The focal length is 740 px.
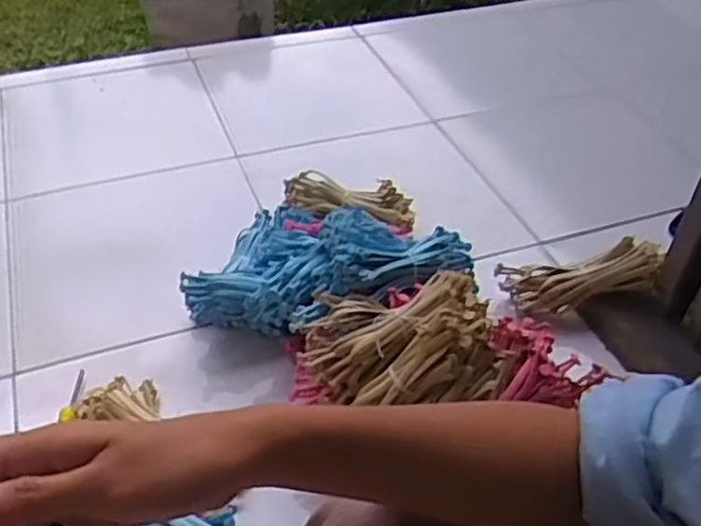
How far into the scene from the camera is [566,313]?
98.8 cm

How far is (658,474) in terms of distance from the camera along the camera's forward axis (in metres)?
0.339

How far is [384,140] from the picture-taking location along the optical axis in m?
1.293

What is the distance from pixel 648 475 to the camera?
0.343 metres

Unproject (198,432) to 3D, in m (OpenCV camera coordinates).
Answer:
(-0.062, 0.069, 0.299)

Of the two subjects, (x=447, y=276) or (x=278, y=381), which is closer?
(x=447, y=276)

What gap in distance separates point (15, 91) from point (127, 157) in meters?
0.244

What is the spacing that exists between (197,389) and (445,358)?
0.464 metres

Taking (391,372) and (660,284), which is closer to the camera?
(391,372)

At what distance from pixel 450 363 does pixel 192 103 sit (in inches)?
40.09

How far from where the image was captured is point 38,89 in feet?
4.732

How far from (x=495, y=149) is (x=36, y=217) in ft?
3.122

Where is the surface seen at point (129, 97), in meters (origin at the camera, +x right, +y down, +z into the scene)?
(-0.453, -0.339, 1.509)

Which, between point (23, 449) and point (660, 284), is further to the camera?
point (660, 284)

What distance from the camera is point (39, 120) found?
1482mm

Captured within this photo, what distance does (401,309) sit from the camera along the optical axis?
0.805 m

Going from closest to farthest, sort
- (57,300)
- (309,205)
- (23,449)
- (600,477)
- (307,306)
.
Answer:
(23,449) < (600,477) < (307,306) < (309,205) < (57,300)

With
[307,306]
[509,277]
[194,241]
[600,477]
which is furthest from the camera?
[194,241]

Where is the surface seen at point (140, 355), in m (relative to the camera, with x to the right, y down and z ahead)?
(-0.291, 0.128, 1.018)

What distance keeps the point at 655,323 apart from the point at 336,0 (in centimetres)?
157.2

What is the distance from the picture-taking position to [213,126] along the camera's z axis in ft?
5.164

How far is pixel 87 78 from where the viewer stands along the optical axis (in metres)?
1.466

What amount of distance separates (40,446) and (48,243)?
4.295 ft
